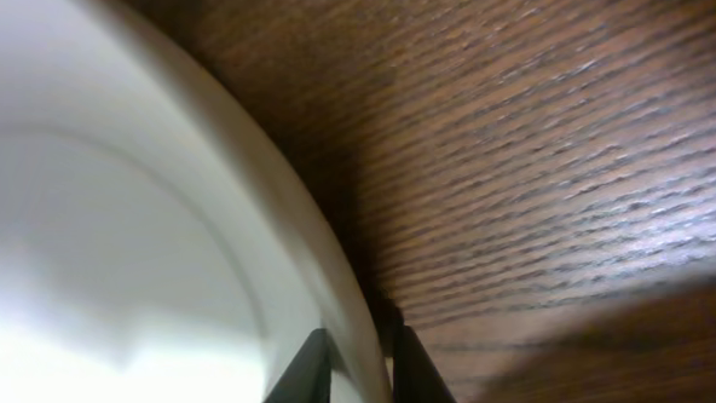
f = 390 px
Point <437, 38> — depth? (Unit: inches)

Approx. 3.0 inches.

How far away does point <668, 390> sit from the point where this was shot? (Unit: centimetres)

Approx. 8.9 centimetres.

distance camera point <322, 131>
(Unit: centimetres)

Approx. 8.5 centimetres.

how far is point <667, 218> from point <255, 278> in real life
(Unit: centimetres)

Approx. 9.1 centimetres.

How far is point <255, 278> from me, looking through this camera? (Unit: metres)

Approx. 0.098 metres.

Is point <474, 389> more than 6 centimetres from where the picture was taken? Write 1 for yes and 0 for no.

1

